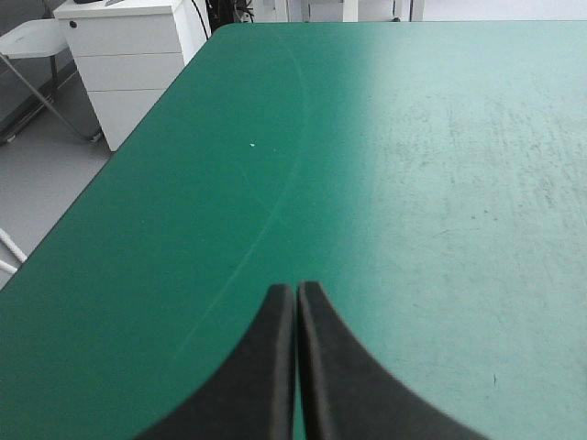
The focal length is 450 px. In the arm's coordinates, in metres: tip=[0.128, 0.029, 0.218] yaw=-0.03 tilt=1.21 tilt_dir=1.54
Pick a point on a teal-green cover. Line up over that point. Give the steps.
Teal-green cover: pixel (413, 183)
Spot straight below the gripper: below the image
Gap right in the image ~ 0.115 m
Gap up in the image ~ 0.251 m
Image right, in the arm's axes = (cos(yaw), sin(yaw)) = (cos(-0.03), sin(-0.03)) = (1.000, -0.030)
Image up, in the arm's axes = (-sin(yaw), cos(yaw)) = (0.030, 1.000)
Move = gap right * image right + gap up * image up = 0.115 * (1.000, -0.030) + 0.251 * (0.030, 1.000) = (0.123, 0.248) m
Target = tip + move = (0.128, 0.029) + (0.123, 0.248) = (0.251, 0.277) m
Length of the move = sqrt(0.123**2 + 0.248**2) = 0.277 m
Lined up before the move (within 0.02 m)? 0.277 >= 0.02, so no
